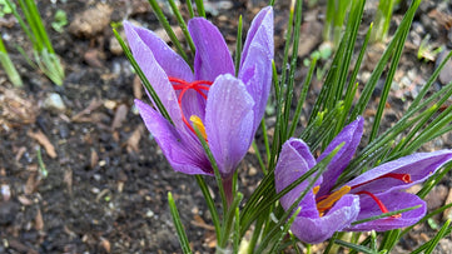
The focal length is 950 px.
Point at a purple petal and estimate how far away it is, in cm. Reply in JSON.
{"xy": [258, 61], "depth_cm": 28.3}
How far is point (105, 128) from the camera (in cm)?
42.7
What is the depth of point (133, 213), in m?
0.405
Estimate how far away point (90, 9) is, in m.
0.454
